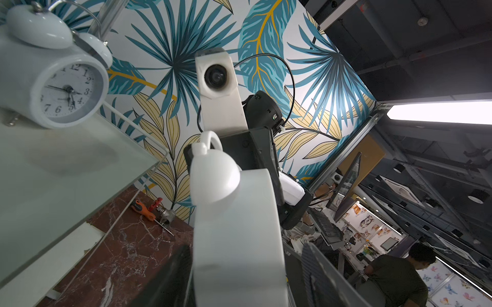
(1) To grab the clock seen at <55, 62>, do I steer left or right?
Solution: Measured against the claw, the clock seen at <55, 62> lies left.
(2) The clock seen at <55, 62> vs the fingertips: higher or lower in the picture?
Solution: In the picture, the clock seen at <55, 62> appears higher than the fingertips.
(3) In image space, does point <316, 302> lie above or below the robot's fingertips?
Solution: In the image, point <316, 302> is below the robot's fingertips.
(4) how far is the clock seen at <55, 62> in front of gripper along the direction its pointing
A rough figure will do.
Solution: The forward offset of the clock seen at <55, 62> from the gripper's fingertips along the tool axis is 10 cm.
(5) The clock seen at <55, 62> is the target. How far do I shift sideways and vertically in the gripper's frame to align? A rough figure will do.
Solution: In the tool frame, pointing the fingers straight at the clock seen at <55, 62> calls for a shift of 16 cm to the left and 9 cm up.
